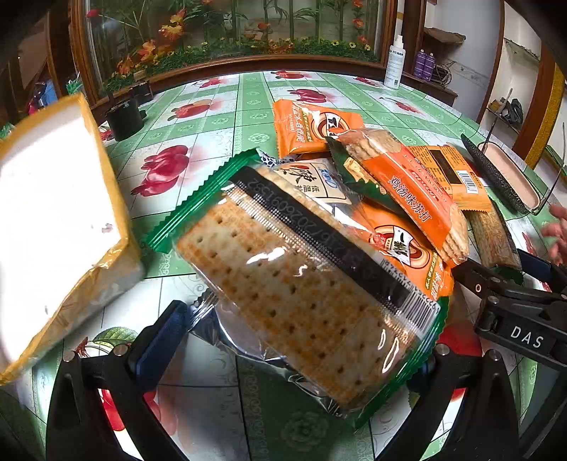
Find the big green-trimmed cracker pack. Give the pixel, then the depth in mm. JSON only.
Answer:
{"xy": [305, 284], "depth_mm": 79}

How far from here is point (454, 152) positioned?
0.171m

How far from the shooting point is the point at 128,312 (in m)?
0.108

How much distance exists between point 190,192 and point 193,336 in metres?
0.118

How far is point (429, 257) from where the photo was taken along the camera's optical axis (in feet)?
0.369

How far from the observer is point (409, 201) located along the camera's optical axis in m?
0.116

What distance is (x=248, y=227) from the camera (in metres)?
0.088

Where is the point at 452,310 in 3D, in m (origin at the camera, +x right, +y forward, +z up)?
(0.115, 0.107, -0.048)

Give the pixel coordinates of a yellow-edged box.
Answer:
[60,220]

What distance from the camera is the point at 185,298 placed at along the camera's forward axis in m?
0.117

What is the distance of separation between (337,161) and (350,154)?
0.50 inches

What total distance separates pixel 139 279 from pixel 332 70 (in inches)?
54.30

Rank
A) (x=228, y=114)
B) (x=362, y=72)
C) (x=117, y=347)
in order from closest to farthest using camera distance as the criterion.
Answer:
(x=117, y=347)
(x=228, y=114)
(x=362, y=72)

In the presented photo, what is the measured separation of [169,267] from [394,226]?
0.478ft

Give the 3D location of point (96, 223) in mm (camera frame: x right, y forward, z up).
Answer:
(-106, 91, 8)

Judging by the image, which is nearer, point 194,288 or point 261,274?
point 261,274

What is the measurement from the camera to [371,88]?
1.296 feet

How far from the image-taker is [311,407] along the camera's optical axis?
0.082 meters
